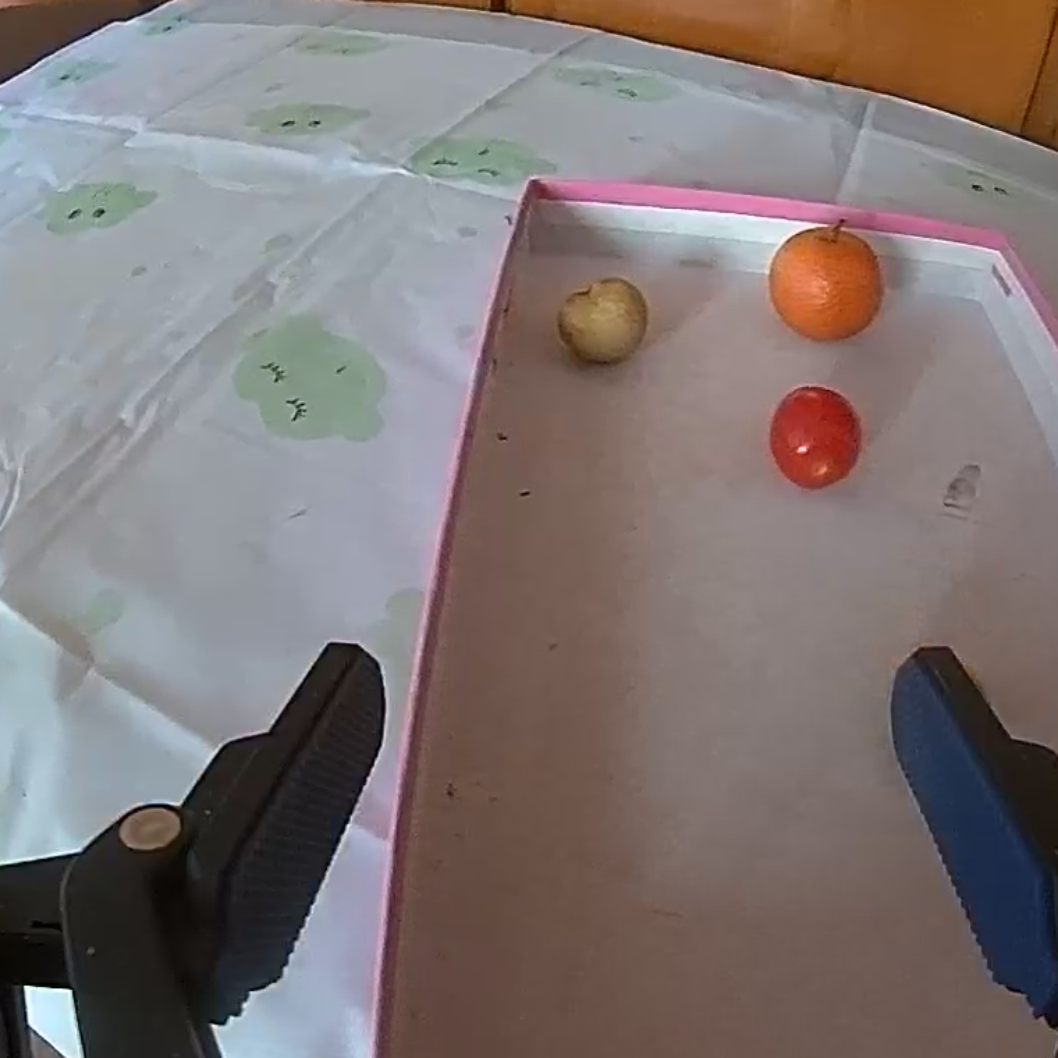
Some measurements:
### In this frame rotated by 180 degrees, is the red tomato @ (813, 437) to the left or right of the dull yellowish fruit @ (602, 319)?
left

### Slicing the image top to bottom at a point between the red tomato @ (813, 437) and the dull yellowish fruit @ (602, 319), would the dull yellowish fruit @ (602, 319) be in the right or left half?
left

